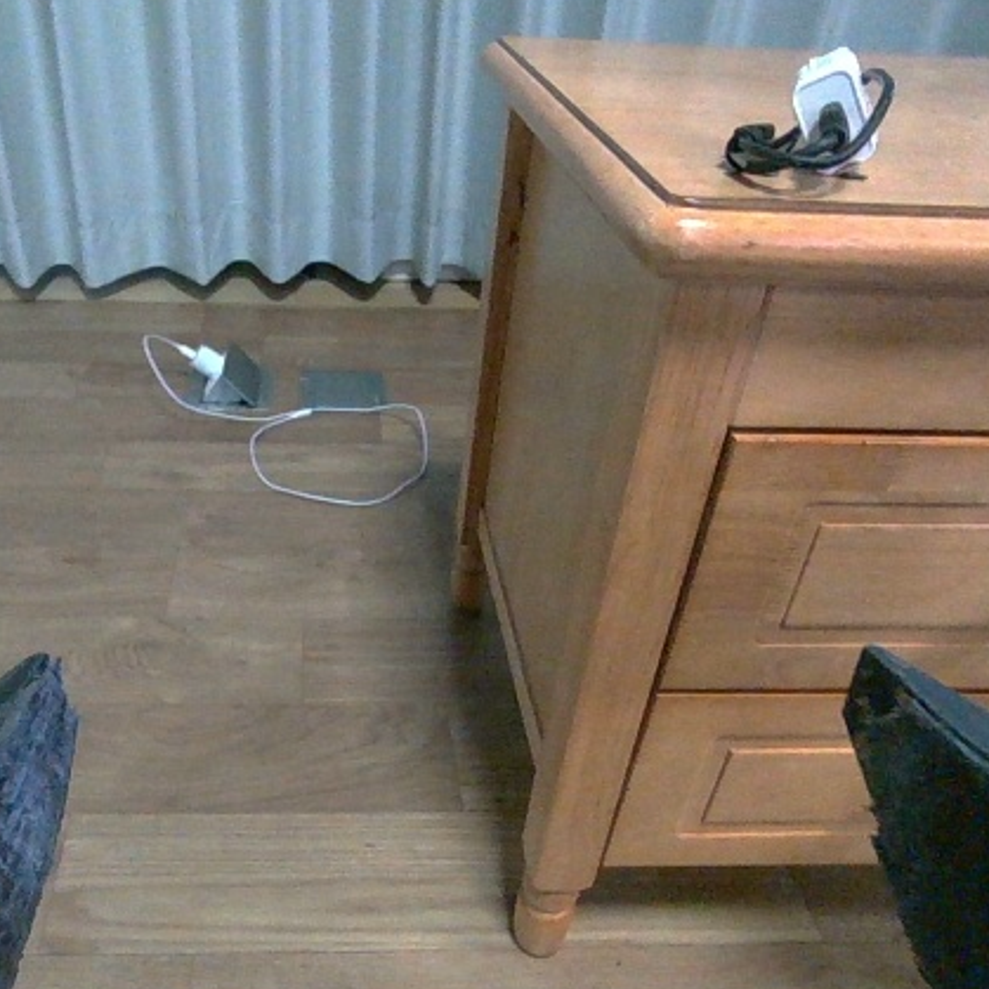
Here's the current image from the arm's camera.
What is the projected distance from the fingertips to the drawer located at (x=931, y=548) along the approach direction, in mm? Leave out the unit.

282

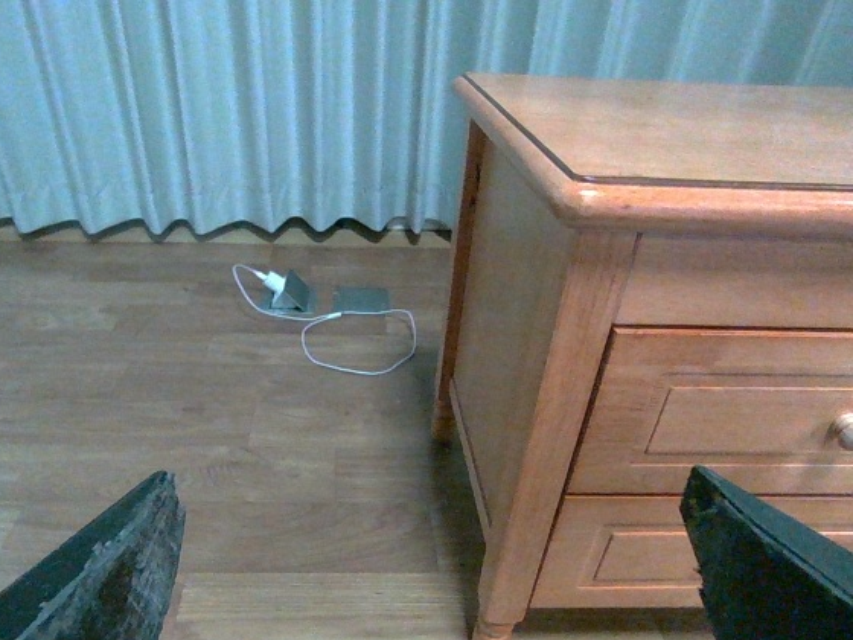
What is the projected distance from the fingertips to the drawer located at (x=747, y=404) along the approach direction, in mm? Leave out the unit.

282

